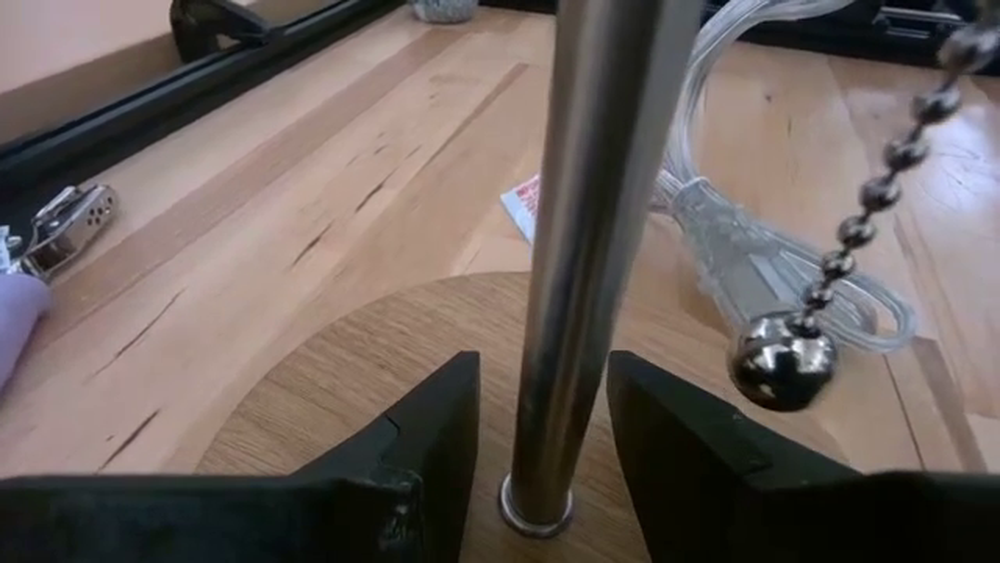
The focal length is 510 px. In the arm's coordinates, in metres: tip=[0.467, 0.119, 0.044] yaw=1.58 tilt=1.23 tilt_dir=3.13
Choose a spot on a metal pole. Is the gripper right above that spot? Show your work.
Metal pole: pixel (586, 252)
Where the gripper would land: (533, 497)
Gap right in the image ~ -0.002 m
Gap up in the image ~ -0.026 m (as if seen from straight overhead; perspective puts the point's pixel above the landing spot)
Image right, in the arm's axes = (cos(yaw), sin(yaw)) = (cos(1.58), sin(1.58)) = (-0.009, 1.000)
Image up, in the arm's axes = (-sin(yaw), cos(yaw)) = (-1.000, -0.009)
Move = gap right * image right + gap up * image up = -0.002 * (-0.009, 1.000) + (-0.026) * (-1.000, -0.009) = (0.026, -0.002) m
New position = tip + move = (0.467, 0.119) + (0.026, -0.002) = (0.493, 0.117) m
Length of the move = sqrt(0.026**2 + (-0.002)**2) = 0.026 m
Lined up (within 0.02 m)? 0.026 >= 0.02, so no
